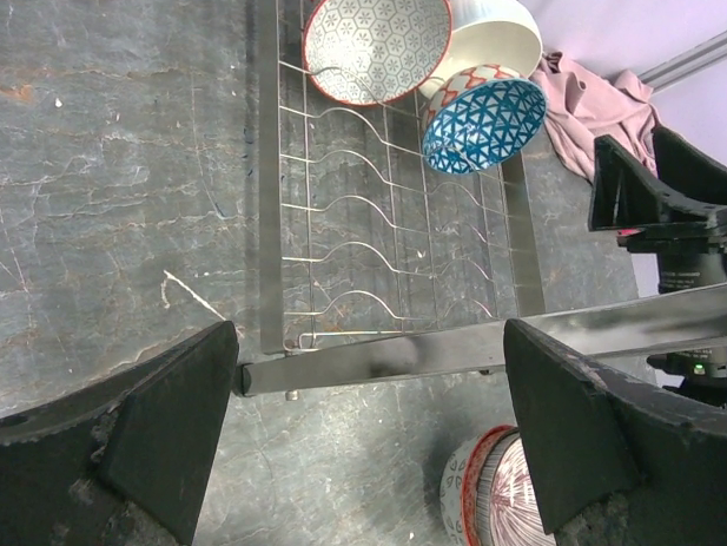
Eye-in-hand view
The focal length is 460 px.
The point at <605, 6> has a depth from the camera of 612 mm.
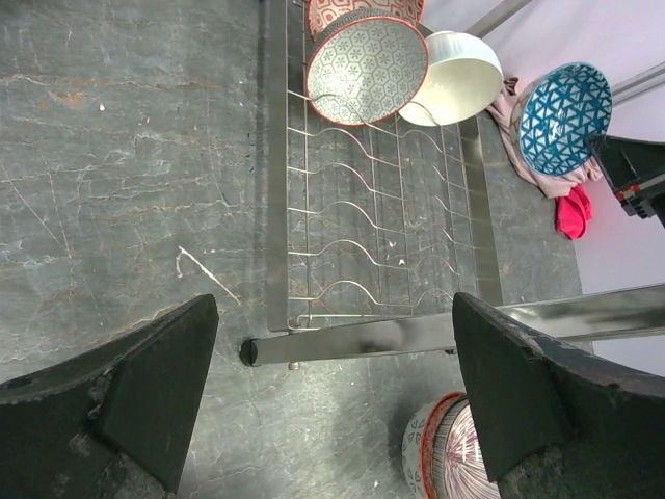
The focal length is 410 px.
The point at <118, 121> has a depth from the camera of 315 mm.
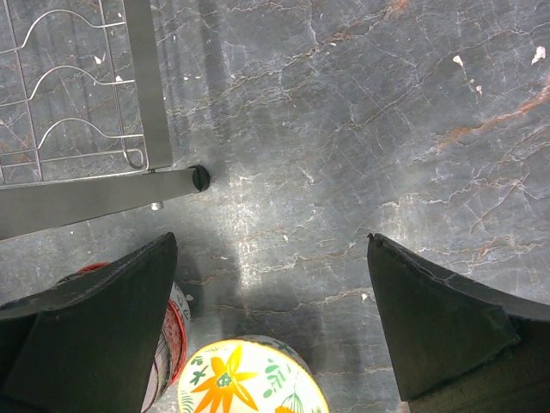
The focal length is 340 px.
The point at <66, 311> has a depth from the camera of 71 mm.
